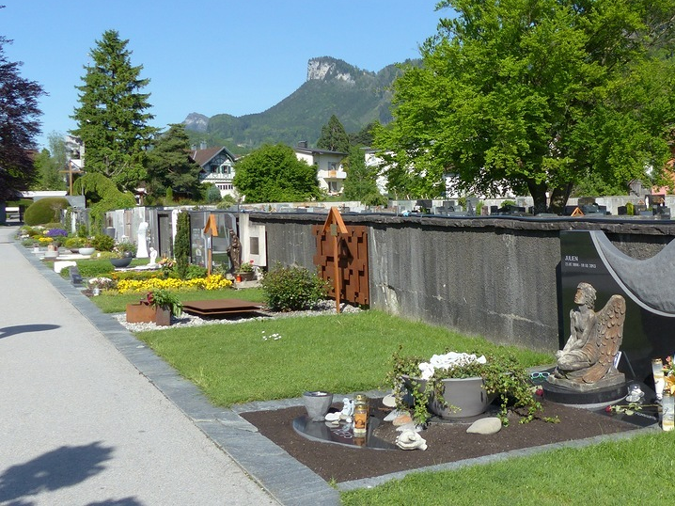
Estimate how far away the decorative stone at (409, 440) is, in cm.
645.7
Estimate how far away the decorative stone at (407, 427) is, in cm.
705.5
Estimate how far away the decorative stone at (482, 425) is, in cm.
688.1
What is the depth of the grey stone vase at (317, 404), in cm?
729.3
